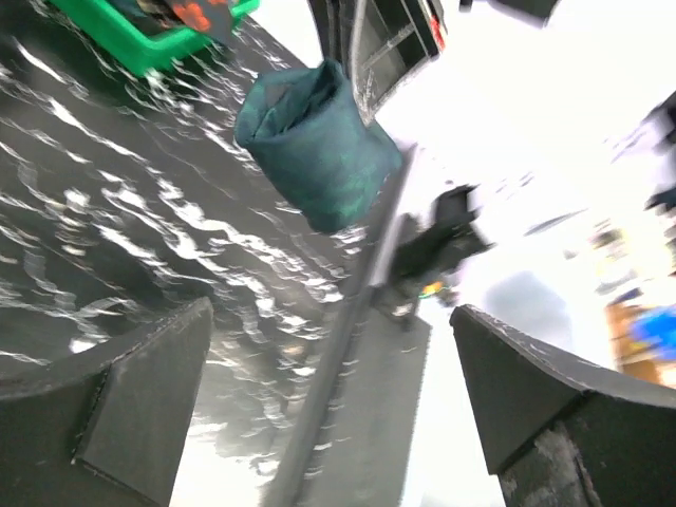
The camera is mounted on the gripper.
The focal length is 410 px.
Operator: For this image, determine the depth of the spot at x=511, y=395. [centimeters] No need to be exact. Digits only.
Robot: 10
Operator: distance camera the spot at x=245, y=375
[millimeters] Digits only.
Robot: 408
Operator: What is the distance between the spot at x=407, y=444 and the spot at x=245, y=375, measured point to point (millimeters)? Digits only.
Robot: 212
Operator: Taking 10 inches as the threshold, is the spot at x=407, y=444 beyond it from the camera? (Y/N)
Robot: Y
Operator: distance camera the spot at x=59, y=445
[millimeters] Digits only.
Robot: 70
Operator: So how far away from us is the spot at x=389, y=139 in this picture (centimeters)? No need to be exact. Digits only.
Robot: 23
